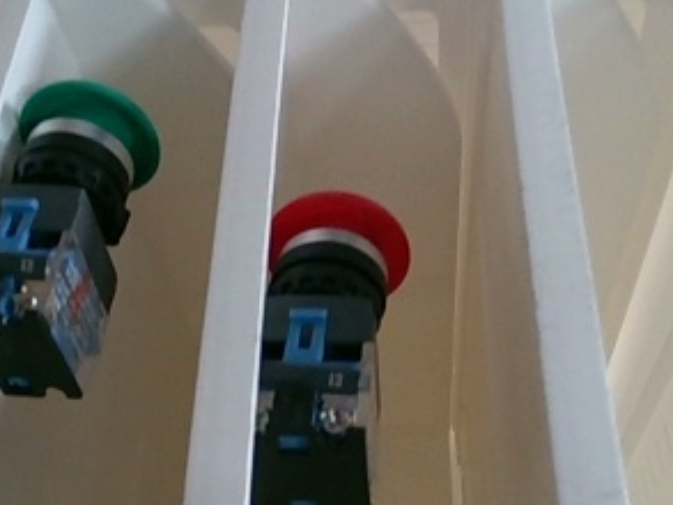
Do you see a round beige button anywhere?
no
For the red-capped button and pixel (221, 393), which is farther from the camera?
Of the red-capped button and pixel (221, 393), the camera is farther from the red-capped button.
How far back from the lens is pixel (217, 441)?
As far as I can tell, pixel (217, 441) is 17.3 centimeters from the camera.
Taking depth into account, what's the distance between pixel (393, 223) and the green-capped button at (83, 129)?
From pixel (393, 223) to the green-capped button at (83, 129) it is 8.1 centimeters.
